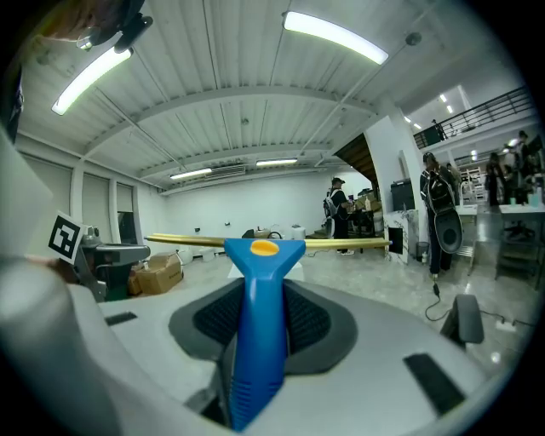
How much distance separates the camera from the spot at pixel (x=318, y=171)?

469.2 cm

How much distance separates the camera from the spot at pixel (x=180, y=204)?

407.4 cm

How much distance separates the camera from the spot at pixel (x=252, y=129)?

227.2 cm

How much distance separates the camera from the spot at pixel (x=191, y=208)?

413.2 cm

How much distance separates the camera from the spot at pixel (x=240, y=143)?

268.9 cm

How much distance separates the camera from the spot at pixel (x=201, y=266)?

326.0 cm

